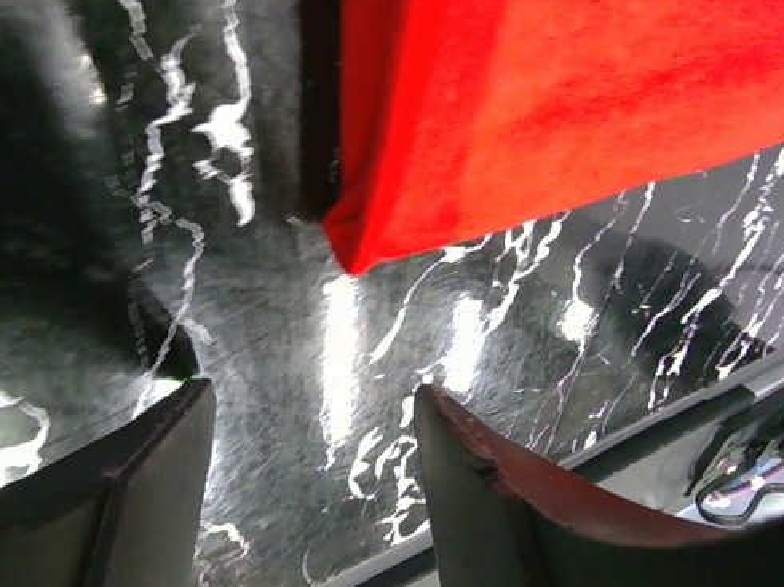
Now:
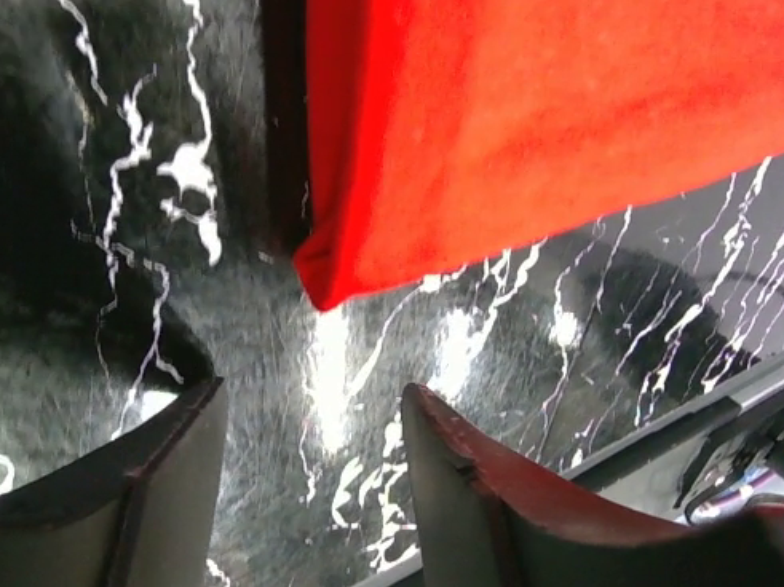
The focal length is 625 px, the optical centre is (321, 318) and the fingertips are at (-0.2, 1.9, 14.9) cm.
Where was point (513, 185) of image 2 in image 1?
[539, 154]
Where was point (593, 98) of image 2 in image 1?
[621, 67]
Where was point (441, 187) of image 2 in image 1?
[470, 153]
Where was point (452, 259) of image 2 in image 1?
[477, 227]
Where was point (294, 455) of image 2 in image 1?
[315, 422]
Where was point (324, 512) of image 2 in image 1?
[342, 482]
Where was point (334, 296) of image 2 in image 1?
[361, 260]
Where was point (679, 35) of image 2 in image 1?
[709, 7]
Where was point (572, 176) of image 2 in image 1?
[598, 147]
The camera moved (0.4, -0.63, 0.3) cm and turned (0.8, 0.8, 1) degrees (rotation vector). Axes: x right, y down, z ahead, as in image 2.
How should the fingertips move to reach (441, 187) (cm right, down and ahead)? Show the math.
Same point in image 1: (470, 153)
Lens distortion: small
With the camera's turn undone = (470, 153) rotated by (-0.8, -0.8, -1) degrees = (457, 160)
Disparity in y = 160 - 187 = -27 px
Pixels from centre = 160 - 318 = -158 px
Depth = (focal length * move down - pixels from centre * move ahead) / disparity = (625 * (-0.63) - (-158) * 0.3) / (-27) = (-393.75 - (-47.4)) / (-27) = -346.35 / (-27) = 12.8 cm
Right of the camera = (x - centre x) * depth / focal length = (441 - 321) * 12.8 / 625 = 2.5 cm
Down from the camera = (y - centre y) * depth / focal length = (187 - 318) * 12.8 / 625 = -2.7 cm
From the fingertips = (right, down, depth) - fingertips = (2.5, -2.7, 12.8) - (-0.2, 1.9, 14.9) = (2.7, -4.6, -2.1) cm
Is that point where the fingertips would close? no
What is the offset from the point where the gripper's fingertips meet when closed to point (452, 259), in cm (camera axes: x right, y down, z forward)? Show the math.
Same point in image 1: (477, 227)
Lens distortion: small
With the camera's turn undone = (477, 227) rotated by (-0.8, -0.8, -1) degrees = (466, 234)
Disparity in y = 234 - 259 = -25 px
Pixels from centre = 234 - 318 = -84 px
Depth = (focal length * move down - pixels from centre * move ahead) / disparity = (625 * (-0.63) - (-84) * 0.3) / (-25) = (-393.75 - (-25.2)) / (-25) = -368.55 / (-25) = 14.7 cm
Right of the camera = (x - centre x) * depth / focal length = (452 - 321) * 14.7 / 625 = 3.1 cm
Down from the camera = (y - centre y) * depth / focal length = (259 - 318) * 14.7 / 625 = -1.4 cm
From the fingertips = (right, down, depth) - fingertips = (3.1, -1.4, 14.7) - (-0.2, 1.9, 14.9) = (3.3, -3.3, -0.2) cm
Is that point where the fingertips would close? no
